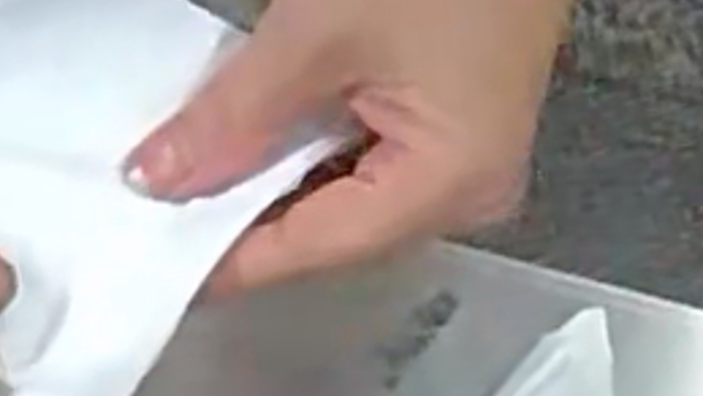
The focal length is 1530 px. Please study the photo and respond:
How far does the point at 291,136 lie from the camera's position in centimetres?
36.1

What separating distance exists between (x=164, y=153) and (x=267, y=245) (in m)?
0.04

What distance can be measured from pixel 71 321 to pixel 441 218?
9.0 cm

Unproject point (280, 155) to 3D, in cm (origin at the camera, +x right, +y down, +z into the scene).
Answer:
(-1.7, -1.0, 36.2)

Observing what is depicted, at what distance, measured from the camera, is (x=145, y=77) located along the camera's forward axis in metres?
0.38

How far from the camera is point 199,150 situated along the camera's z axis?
0.37 meters

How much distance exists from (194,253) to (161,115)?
44 millimetres

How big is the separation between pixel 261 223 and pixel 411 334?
24.0 cm

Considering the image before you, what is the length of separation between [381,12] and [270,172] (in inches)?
1.81

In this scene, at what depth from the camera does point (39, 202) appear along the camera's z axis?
378mm

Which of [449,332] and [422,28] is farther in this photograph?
[449,332]

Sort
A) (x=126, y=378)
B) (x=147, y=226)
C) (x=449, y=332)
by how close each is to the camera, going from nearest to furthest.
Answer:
(x=126, y=378), (x=147, y=226), (x=449, y=332)

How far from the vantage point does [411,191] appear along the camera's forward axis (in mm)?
348

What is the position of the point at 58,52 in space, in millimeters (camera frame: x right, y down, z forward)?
(-76, -37, 391)

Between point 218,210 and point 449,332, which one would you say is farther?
point 449,332

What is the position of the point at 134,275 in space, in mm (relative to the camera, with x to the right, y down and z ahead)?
(-51, 18, 356)

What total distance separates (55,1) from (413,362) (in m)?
0.24

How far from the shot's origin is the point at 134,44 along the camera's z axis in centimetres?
38.6

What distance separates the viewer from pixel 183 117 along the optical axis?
0.37 meters

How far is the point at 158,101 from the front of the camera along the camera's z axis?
1.249 ft

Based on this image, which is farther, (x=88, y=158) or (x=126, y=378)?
(x=88, y=158)

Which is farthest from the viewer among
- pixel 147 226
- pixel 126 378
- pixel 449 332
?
pixel 449 332

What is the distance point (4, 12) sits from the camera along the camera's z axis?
395 mm
